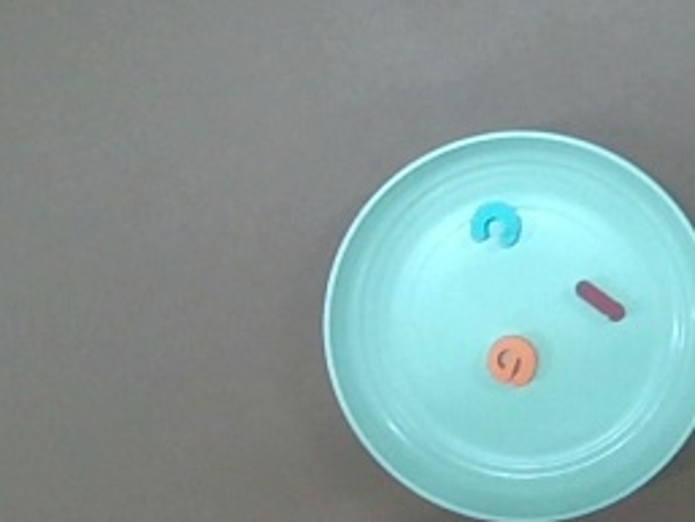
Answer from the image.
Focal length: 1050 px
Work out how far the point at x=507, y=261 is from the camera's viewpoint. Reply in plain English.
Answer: Seen from the camera, the point at x=507, y=261 lies at a depth of 0.530 metres.
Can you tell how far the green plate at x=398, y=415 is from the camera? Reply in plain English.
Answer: Seen from the camera, the green plate at x=398, y=415 lies at a depth of 0.540 metres.
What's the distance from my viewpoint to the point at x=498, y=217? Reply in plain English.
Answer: Measured from the camera, the point at x=498, y=217 is 0.525 metres away.
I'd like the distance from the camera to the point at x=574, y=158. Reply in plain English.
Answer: From the lens, the point at x=574, y=158 is about 0.504 metres away.
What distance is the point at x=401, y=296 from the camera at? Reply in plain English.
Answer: In camera coordinates, the point at x=401, y=296 has a depth of 0.542 metres.
